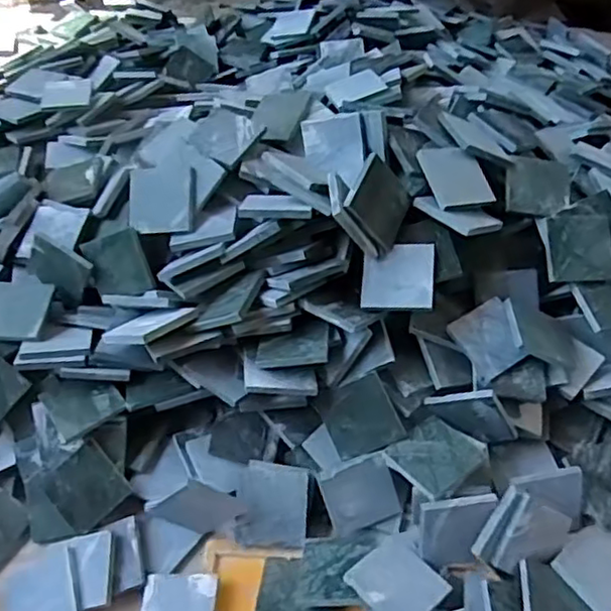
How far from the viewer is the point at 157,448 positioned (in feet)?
1.601

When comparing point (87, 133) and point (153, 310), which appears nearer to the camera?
point (153, 310)

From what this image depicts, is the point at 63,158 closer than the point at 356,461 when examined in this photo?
No

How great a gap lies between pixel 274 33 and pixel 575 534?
0.651 meters

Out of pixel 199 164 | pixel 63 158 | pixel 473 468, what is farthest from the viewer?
pixel 63 158

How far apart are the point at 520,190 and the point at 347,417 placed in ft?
0.717

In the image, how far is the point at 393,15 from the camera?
2.444 ft

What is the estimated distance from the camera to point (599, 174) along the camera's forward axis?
1.713 feet

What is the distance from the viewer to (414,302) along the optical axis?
44.4 cm

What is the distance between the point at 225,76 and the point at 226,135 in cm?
33.0

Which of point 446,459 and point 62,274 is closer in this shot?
point 446,459

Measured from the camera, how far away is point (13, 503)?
0.476 metres

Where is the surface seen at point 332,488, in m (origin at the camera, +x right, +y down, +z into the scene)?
(0.019, 0.127, 0.451)

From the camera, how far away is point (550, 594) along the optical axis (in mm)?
397

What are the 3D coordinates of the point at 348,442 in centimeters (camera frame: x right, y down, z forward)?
(3.0, 9.6, 45.6)

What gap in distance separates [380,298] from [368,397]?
0.070 m

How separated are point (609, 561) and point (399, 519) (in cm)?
13.7

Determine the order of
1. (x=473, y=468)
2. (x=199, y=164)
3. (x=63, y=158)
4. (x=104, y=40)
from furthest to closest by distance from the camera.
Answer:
(x=104, y=40) → (x=63, y=158) → (x=199, y=164) → (x=473, y=468)

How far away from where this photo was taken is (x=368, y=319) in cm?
45.5

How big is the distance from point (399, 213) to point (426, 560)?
23.7 cm

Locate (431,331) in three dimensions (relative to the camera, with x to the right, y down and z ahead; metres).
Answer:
(0.092, 0.019, 0.478)

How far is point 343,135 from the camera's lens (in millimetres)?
496

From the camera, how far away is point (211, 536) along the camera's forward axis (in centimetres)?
47.2
